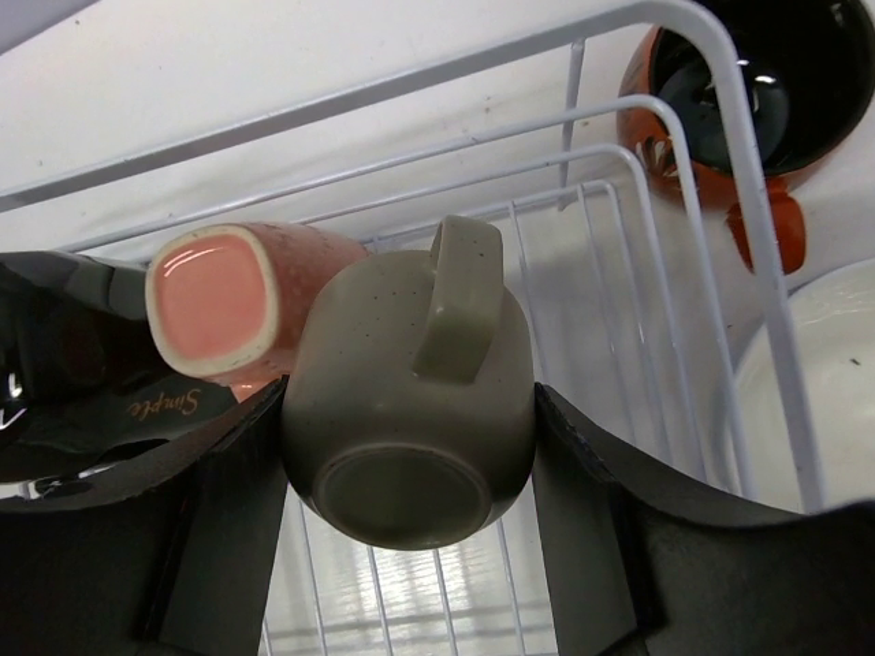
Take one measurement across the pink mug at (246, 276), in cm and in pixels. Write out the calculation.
Physical size ≈ 5.3 cm
Endpoints: (184, 373), (281, 224)
Size in the image = √((281 − 184)² + (373 − 224)²) = 178 px
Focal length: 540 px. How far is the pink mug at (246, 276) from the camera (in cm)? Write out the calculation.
Depth = focal length × physical size / size in the image = 540 × 5.3 / 178 = 16.1 cm
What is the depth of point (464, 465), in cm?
10.6
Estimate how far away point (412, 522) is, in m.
0.118
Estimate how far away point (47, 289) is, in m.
0.161
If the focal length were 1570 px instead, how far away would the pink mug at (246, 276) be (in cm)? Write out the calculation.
Depth = focal length × physical size / size in the image = 1570 × 5.3 / 178 = 46.7 cm
